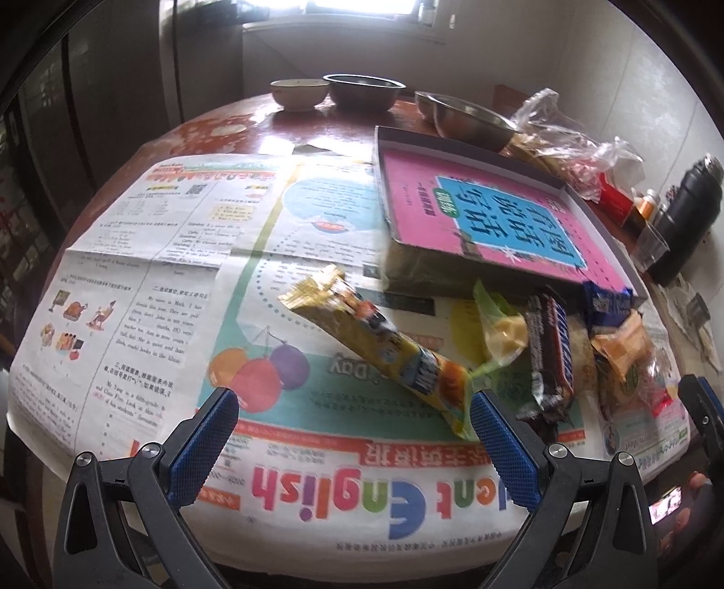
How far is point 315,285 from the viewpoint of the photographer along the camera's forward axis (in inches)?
5.30

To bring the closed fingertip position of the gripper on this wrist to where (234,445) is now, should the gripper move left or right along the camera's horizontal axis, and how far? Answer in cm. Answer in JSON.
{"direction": "left", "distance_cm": 5.9}

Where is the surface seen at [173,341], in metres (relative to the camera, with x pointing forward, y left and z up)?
(0.141, 0.109, -0.018)

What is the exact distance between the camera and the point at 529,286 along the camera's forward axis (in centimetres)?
16.6

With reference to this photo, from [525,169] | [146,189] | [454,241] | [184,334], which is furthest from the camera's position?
[525,169]

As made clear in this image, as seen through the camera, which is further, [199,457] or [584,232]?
[584,232]

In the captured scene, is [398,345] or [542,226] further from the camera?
[542,226]

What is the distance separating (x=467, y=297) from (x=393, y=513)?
0.467 feet

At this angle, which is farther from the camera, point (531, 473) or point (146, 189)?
point (146, 189)

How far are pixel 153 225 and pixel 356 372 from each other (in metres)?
0.223

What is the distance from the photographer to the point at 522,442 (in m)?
0.069

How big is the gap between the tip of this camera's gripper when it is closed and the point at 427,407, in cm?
4.2

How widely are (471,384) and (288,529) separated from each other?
0.110 metres

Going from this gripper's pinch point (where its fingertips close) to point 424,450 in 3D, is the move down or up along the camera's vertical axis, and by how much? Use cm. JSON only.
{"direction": "down", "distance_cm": 3.5}

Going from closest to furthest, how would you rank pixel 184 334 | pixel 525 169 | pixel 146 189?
1. pixel 184 334
2. pixel 146 189
3. pixel 525 169

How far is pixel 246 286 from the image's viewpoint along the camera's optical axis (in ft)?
0.553

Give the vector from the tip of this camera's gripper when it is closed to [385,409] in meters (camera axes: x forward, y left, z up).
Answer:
(0.005, -0.015, -0.016)

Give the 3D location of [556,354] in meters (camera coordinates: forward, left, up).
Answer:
(0.118, -0.105, -0.023)

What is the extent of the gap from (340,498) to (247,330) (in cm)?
10.2

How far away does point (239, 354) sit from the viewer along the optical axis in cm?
14.2

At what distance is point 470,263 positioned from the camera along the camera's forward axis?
0.500 feet

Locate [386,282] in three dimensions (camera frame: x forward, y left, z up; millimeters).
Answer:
(173, -18, 17)

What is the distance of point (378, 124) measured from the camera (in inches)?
15.92

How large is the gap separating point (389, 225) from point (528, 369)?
12.0 cm

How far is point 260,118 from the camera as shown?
0.387m

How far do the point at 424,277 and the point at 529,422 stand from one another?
104 mm

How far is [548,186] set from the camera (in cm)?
31.3
